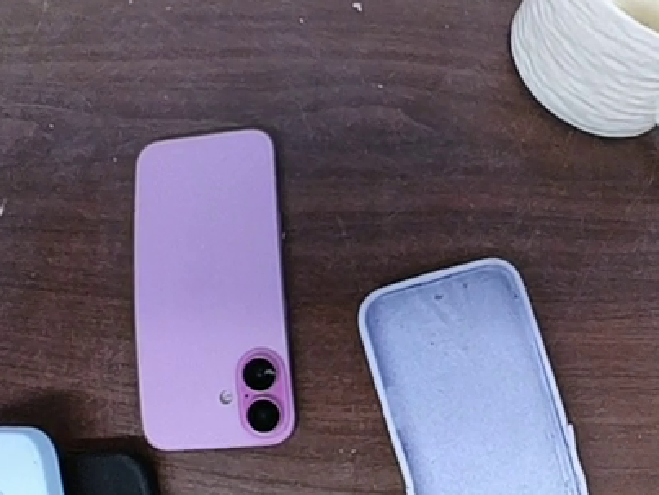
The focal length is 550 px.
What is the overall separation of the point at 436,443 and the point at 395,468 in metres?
0.021

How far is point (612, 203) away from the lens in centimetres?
25.5

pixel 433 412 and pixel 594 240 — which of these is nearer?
pixel 433 412

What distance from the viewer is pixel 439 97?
272 mm

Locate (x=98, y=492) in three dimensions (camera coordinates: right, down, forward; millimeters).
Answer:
(-106, 108, 219)

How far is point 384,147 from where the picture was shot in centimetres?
26.6

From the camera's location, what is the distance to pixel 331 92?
0.275 meters

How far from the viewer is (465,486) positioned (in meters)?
0.219

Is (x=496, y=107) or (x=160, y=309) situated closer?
(x=160, y=309)

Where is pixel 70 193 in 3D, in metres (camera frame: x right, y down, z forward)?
(-0.135, -0.028, 0.267)

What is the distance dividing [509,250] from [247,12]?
192 millimetres

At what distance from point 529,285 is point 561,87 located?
0.319ft

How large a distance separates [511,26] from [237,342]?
0.222m

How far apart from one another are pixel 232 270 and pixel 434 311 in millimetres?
92

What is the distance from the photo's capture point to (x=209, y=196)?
10.09 inches

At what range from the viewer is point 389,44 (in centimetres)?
28.1

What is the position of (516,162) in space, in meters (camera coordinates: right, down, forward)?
(0.092, -0.043, 0.262)

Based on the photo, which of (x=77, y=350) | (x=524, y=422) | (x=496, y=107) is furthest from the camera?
(x=496, y=107)

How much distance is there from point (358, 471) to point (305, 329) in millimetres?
67

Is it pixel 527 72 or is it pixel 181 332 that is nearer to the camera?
pixel 181 332

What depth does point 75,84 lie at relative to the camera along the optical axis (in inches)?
11.18

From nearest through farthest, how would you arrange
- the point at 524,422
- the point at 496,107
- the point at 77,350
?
1. the point at 524,422
2. the point at 77,350
3. the point at 496,107

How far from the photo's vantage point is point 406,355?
236mm
